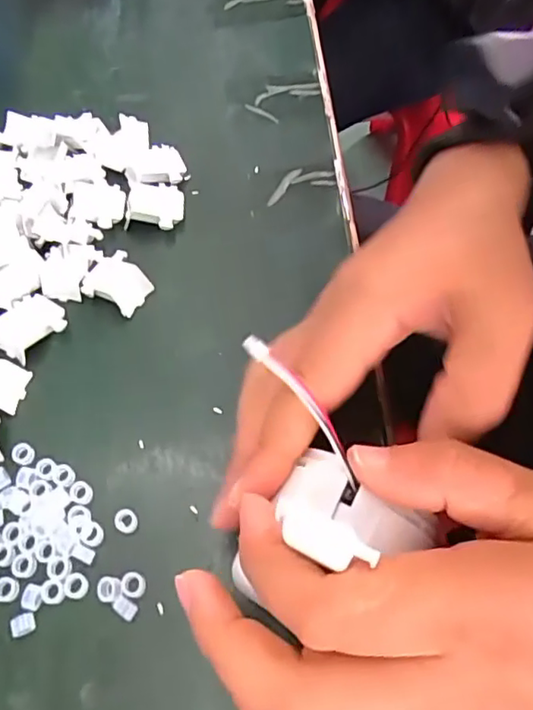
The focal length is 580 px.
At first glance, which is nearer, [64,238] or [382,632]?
[382,632]

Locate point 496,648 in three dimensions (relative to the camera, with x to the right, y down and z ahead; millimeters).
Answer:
(58, 74, 165)

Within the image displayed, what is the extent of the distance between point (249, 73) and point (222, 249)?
14.3cm

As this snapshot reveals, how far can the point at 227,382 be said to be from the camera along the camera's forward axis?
27.2cm

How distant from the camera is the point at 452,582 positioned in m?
0.165

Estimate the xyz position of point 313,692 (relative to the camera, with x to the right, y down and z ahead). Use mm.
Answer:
(11, 85, 160)

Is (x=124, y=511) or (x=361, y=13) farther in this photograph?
(x=361, y=13)

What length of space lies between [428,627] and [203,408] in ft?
0.444

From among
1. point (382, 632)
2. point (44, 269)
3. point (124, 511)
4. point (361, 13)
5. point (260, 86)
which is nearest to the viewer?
point (382, 632)

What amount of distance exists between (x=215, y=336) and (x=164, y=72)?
0.205 metres

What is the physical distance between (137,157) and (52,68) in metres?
0.119

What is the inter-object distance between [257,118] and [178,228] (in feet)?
0.326

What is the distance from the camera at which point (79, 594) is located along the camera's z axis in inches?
9.33

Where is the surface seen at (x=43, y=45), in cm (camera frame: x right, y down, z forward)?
(-16.0, -22.3, 38.4)

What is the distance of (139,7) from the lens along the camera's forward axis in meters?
0.403

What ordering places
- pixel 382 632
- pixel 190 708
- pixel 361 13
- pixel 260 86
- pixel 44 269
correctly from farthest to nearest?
pixel 361 13
pixel 260 86
pixel 44 269
pixel 190 708
pixel 382 632

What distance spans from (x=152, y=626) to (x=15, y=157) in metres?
0.265

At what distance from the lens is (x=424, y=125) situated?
80.6cm

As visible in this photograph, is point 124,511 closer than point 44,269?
Yes

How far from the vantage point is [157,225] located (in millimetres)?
308

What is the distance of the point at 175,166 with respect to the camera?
32.2 centimetres

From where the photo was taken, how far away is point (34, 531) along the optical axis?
0.803ft

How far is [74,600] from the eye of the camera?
0.775 ft
